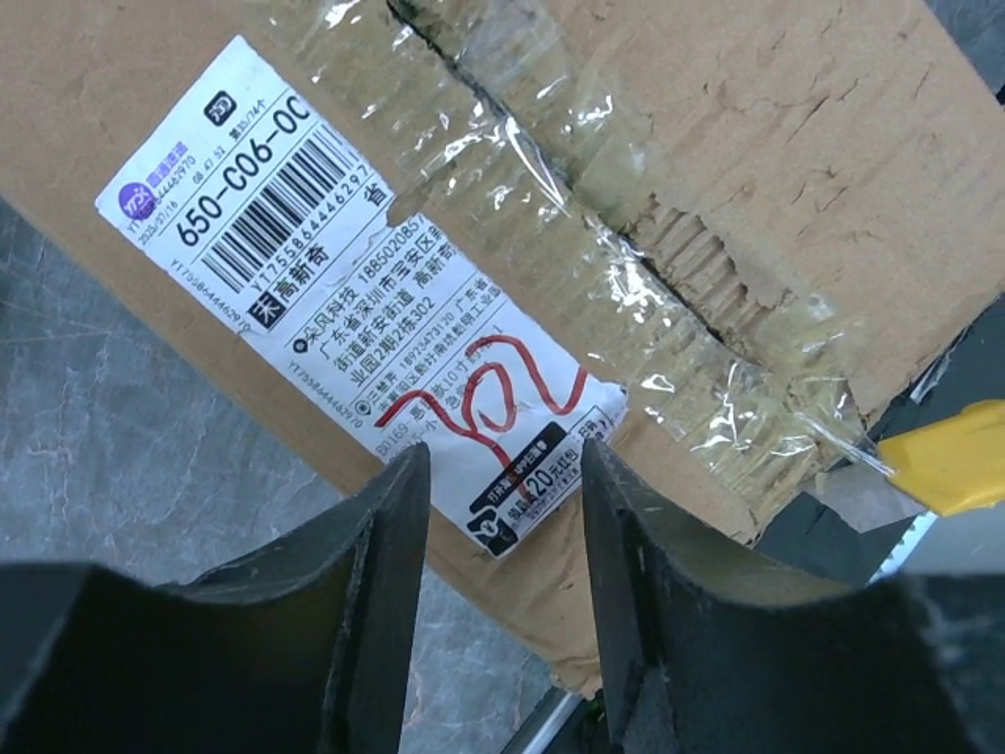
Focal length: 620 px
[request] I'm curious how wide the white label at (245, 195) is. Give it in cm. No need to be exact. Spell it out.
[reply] Five centimetres.
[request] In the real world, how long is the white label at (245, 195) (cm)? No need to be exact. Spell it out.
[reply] Thirteen centimetres.
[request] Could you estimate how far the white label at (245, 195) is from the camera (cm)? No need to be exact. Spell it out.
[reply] Fourteen centimetres.
